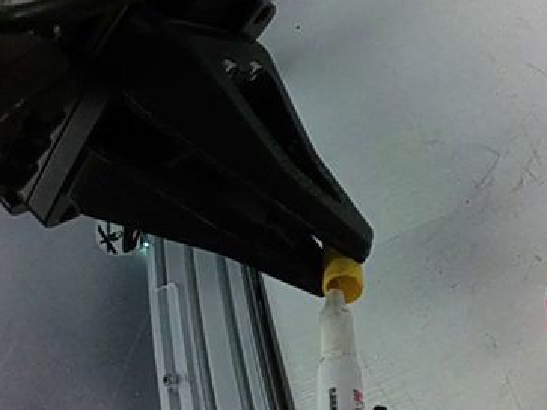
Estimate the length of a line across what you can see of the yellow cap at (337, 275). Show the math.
Physical size ≈ 1.0 cm
Opposite edges: (324, 275), (362, 275)
Size in pixels = 362 - 324 = 38 px
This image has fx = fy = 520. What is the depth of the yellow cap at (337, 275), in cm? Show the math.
Distance = focal length · physical size / size in pixels = 520 · 1.0 / 38 = 13.7 cm
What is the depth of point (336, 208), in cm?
14.3
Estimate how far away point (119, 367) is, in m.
0.40
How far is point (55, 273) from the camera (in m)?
0.49
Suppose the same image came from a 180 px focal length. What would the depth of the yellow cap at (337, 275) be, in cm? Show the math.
Distance = focal length · physical size / size in pixels = 180 · 1.0 / 38 = 4.7 cm
